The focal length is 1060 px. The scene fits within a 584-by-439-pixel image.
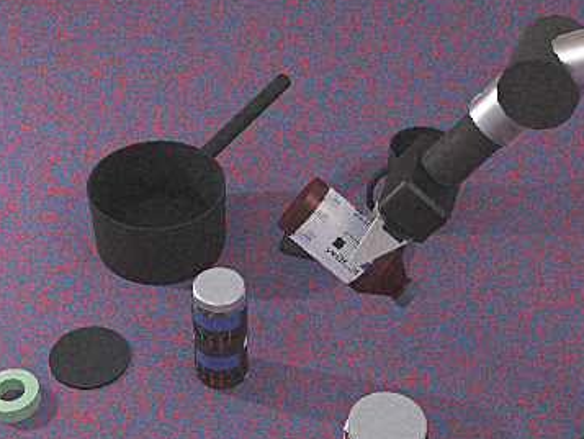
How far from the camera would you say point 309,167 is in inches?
58.62

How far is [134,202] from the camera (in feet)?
4.66

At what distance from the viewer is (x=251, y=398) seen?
118.3 cm

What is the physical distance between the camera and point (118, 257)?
4.253 feet

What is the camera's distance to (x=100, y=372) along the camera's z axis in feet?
3.94

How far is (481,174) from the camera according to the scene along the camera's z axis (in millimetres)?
1488

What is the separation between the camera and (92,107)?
158.0 cm

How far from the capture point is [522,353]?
1244 mm

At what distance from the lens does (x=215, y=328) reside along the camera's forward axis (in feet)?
3.66
